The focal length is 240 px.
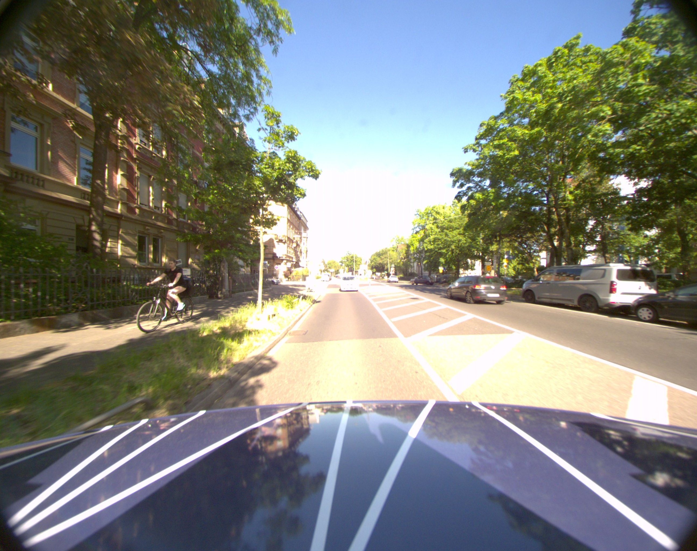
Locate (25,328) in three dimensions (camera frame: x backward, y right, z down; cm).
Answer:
(-501, -665, 102)

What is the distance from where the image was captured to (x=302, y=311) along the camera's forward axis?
10781mm

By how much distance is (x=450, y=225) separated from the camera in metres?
37.9

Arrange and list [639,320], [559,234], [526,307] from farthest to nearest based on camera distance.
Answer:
[559,234]
[526,307]
[639,320]

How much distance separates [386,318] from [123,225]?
1488 cm

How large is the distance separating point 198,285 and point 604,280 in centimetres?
1661

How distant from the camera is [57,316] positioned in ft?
19.0

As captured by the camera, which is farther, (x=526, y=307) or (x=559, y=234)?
(x=559, y=234)

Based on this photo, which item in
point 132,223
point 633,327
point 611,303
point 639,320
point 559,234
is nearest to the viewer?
point 633,327

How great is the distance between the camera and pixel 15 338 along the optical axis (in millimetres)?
4859

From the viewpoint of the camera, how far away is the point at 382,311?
1040cm

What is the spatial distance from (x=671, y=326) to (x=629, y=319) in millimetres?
1020

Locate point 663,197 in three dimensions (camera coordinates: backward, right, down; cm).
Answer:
(-1586, 2033, -522)

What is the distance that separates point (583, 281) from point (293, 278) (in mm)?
44451

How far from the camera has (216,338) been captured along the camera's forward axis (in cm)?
566

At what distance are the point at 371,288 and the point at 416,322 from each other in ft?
59.4

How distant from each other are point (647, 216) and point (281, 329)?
2370 centimetres

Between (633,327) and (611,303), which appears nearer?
(633,327)

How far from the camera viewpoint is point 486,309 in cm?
1039

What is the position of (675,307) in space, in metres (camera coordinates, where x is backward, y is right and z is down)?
(-7.32, 9.75, 0.89)

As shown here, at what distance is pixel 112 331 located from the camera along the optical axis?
6.18 metres

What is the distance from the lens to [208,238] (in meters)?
16.6

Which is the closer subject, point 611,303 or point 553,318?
point 553,318
